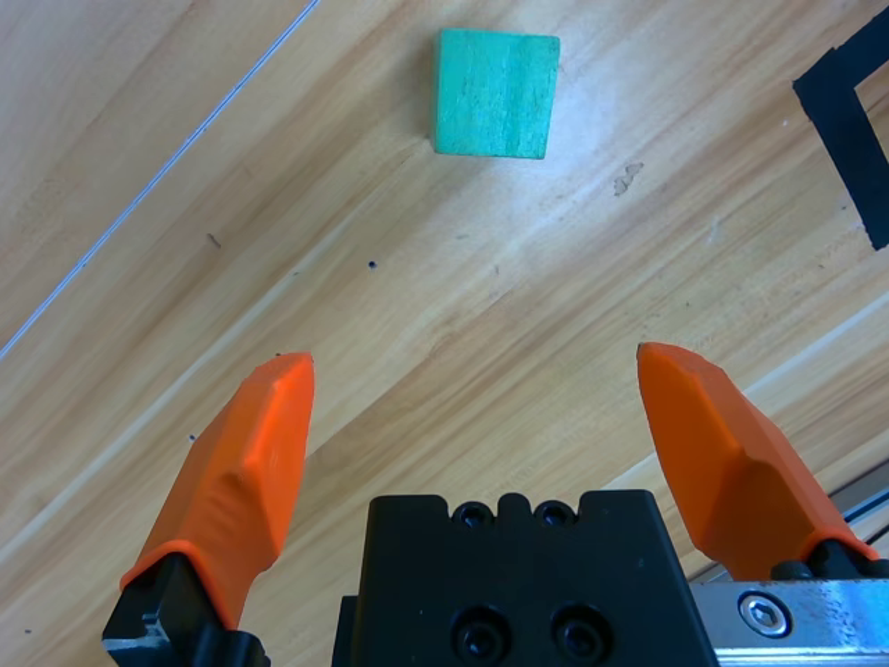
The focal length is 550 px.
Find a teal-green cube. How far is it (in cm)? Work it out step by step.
Location: (495, 86)
Endpoints: (437, 90), (552, 99)
Apparent size = √((552 − 437)² + (99 − 90)²) = 115 px
Real size ≈ 4.0 cm
Depth = focal length × real size ÷ apparent size = 550 × 4.0 ÷ 115 = 19.1 cm
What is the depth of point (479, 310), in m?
0.270
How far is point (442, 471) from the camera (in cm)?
31.4
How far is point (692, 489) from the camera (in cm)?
11.1
